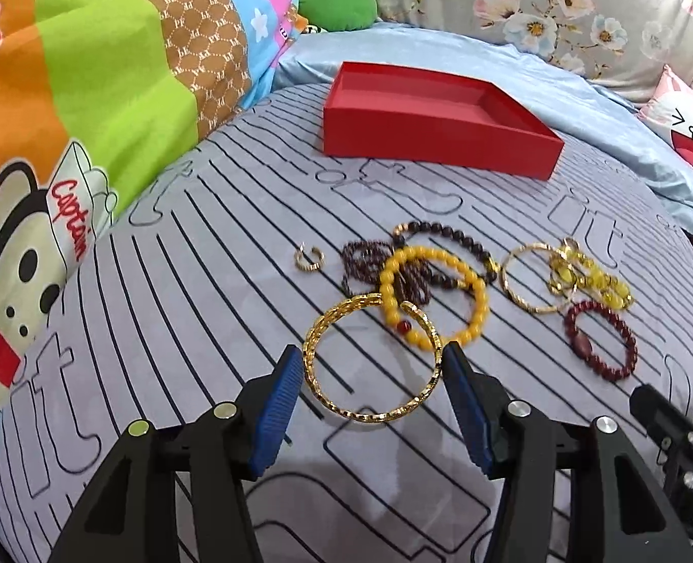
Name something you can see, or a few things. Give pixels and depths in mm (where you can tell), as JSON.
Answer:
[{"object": "red open box", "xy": [441, 132], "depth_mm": 245}, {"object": "small gold ring", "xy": [309, 258]}, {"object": "yellow bead bracelet", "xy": [433, 286]}, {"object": "dark red bead bracelet", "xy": [601, 341]}, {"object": "thin gold bangle", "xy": [527, 277]}, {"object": "colourful cartoon quilt", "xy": [79, 104]}]

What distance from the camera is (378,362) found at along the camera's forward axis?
0.489 ft

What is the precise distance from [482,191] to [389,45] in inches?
23.56

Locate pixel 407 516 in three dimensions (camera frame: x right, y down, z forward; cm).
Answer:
(2.3, 9.7, 10.1)

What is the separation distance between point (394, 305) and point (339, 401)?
0.185 feet

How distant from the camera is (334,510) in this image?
4.06 inches

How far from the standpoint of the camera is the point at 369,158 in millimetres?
275

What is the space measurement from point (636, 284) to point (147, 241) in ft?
1.29

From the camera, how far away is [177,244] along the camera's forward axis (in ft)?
0.64

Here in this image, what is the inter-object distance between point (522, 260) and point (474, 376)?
0.471 feet

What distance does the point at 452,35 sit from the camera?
83.1cm

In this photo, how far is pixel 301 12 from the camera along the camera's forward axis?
2.312 feet

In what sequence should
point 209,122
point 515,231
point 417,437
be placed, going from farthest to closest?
point 209,122 → point 515,231 → point 417,437

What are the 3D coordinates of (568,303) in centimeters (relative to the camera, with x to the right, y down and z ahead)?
(14.9, 1.6, 17.3)

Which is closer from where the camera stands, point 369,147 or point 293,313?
point 293,313

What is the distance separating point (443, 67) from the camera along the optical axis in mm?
464

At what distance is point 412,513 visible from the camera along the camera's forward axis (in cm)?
10.1

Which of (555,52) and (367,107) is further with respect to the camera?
(555,52)
